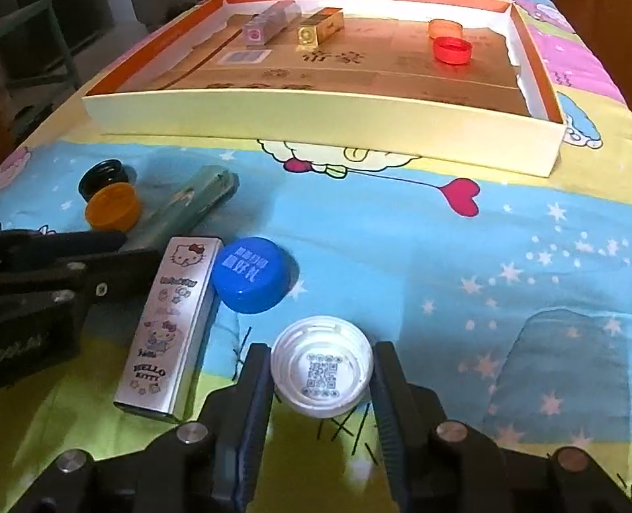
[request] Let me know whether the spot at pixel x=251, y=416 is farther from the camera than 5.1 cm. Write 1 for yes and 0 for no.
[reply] 1
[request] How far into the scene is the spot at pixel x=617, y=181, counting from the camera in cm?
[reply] 18 cm
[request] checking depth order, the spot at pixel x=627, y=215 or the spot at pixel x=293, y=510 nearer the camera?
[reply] the spot at pixel x=293, y=510
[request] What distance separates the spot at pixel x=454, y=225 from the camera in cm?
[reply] 17 cm
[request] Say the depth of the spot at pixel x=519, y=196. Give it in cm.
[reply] 18 cm
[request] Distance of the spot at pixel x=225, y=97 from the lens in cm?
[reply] 21 cm
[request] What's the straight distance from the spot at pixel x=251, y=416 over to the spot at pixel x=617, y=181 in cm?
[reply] 22 cm
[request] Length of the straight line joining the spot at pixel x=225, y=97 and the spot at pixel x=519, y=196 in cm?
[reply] 16 cm
